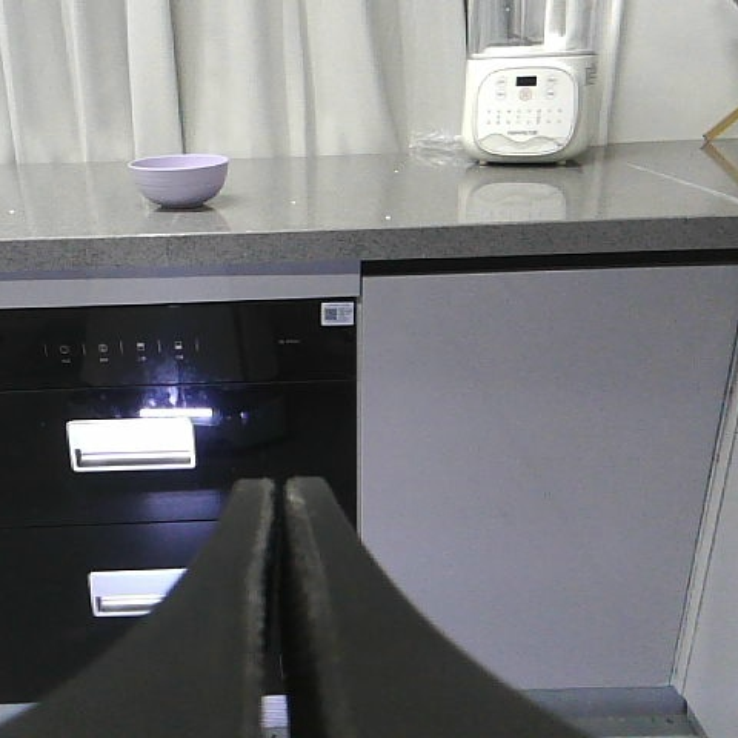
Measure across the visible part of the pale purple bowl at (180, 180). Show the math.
Actual size: about 11.5 cm
Edges: (134, 180), (223, 180)
Apparent size = 223 - 134 = 89 px
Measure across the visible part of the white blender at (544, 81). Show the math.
Actual size: about 19.5 cm
Edges: (466, 81), (597, 81)
Apparent size = 597 - 466 = 131 px
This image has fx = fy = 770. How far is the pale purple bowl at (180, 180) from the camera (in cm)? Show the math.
Distance = focal length * actual size / apparent size = 770 * 11.5 / 89 = 99.5 cm
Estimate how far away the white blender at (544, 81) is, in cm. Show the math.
Distance = focal length * actual size / apparent size = 770 * 19.5 / 131 = 114.6 cm
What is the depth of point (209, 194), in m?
1.006
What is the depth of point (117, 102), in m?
1.457
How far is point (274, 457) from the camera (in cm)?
101.2
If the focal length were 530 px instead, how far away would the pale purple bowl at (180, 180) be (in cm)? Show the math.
Distance = focal length * actual size / apparent size = 530 * 11.5 / 89 = 68.5 cm
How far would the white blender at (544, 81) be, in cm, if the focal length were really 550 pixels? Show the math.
Distance = focal length * actual size / apparent size = 550 * 19.5 / 131 = 81.9 cm
